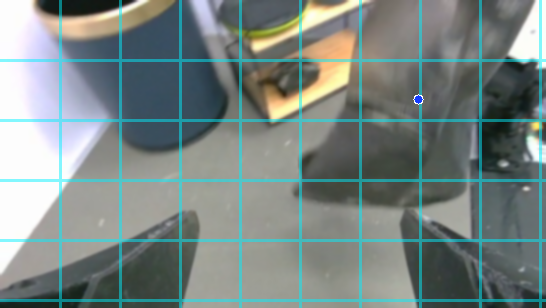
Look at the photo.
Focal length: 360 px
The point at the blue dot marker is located 11 centimeters from the end effector's fingertips.
